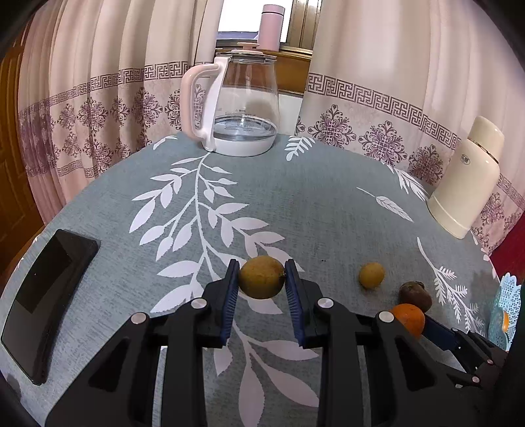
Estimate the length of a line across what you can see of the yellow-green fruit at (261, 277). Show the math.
Physical size: about 2.6 cm
Opposite edges: (261, 255), (261, 299)
Size in pixels = 299 - 255 = 44 px
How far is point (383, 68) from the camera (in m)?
0.333
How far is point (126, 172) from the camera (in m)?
0.248
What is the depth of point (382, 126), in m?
0.426
